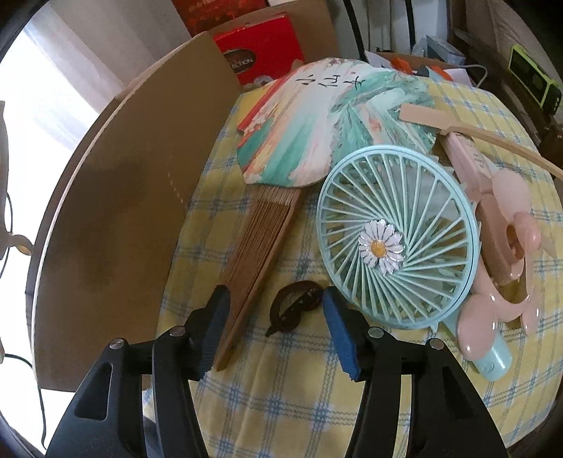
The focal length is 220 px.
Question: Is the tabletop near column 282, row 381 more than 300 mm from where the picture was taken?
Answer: no

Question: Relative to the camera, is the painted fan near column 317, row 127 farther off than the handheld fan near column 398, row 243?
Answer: yes

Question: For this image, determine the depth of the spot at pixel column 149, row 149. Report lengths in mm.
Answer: about 145 mm

